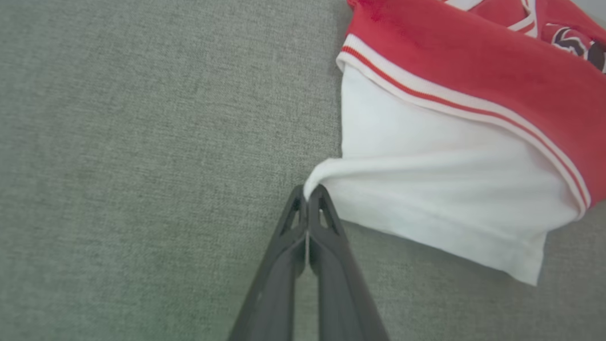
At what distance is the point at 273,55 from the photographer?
0.489 feet

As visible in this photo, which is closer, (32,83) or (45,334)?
(45,334)

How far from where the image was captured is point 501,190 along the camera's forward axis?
0.141 metres

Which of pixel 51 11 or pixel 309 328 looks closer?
pixel 309 328

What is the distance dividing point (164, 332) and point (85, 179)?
6.7 cm

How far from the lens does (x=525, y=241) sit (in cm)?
13.6

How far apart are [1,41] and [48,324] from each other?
0.414 ft

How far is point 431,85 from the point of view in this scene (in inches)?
6.29

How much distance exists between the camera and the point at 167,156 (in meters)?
0.117

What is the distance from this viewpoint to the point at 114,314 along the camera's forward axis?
0.305 feet

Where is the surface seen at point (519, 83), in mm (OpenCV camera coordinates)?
(125, -51, 158)

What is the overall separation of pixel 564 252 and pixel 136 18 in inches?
10.29

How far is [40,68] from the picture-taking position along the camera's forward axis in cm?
11.9

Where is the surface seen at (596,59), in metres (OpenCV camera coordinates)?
(0.216, -0.082, 0.194)

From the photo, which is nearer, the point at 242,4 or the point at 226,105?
the point at 226,105

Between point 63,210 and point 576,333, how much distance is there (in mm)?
249

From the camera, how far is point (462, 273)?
0.423 feet

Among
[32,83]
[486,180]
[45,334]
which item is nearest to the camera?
[45,334]

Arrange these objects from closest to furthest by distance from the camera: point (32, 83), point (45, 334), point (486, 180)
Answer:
point (45, 334)
point (32, 83)
point (486, 180)

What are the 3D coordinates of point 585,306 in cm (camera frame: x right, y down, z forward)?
(15.6, 7.5, 14.0)

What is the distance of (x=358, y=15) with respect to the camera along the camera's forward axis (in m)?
0.160

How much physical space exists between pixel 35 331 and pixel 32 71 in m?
0.107

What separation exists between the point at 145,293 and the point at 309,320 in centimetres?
6.3
